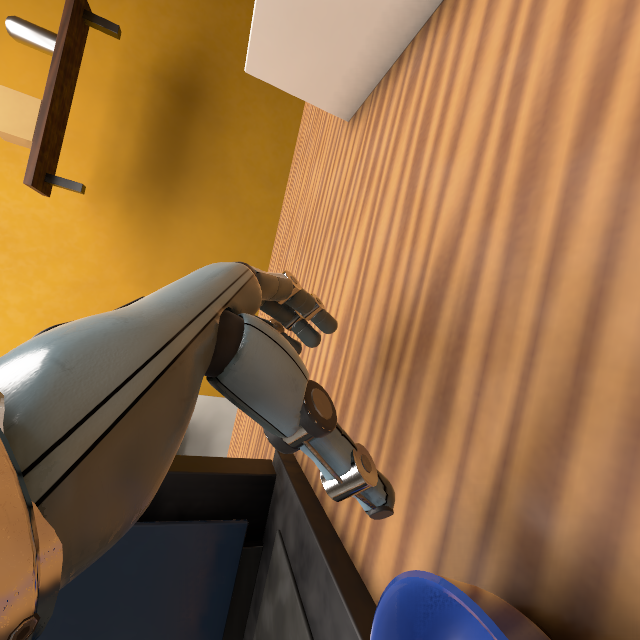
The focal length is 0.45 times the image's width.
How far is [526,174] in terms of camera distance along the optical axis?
0.161m

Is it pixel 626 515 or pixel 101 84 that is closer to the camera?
pixel 626 515

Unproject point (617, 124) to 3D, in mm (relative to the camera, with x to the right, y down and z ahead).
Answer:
(123, -81, 126)

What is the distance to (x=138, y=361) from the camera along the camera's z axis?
6.5cm

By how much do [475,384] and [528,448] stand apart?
3.8 centimetres

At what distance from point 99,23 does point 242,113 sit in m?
0.723

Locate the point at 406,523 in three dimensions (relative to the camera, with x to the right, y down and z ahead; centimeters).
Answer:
(5.3, 12.6, 18.8)

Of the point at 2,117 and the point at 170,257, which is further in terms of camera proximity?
the point at 170,257

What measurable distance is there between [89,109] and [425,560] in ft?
7.556

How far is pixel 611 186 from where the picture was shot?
0.123 metres

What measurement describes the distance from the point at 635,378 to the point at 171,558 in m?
0.398

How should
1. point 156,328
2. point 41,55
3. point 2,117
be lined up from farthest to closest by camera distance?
point 41,55 > point 2,117 > point 156,328

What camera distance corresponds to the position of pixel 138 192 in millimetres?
1715

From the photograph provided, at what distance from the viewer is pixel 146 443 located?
0.060m

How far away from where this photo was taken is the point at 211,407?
192.1 centimetres

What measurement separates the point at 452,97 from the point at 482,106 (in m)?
0.045

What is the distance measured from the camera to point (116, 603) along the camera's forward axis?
11.59 inches

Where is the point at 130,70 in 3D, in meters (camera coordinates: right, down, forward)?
(-1.038, -1.367, 1.667)

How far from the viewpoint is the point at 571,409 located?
0.120 metres

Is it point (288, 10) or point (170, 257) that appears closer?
point (288, 10)

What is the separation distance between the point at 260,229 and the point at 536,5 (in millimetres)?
1892

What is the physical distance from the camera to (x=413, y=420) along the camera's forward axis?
20.1 cm

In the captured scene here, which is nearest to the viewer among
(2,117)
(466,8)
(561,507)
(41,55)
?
(561,507)
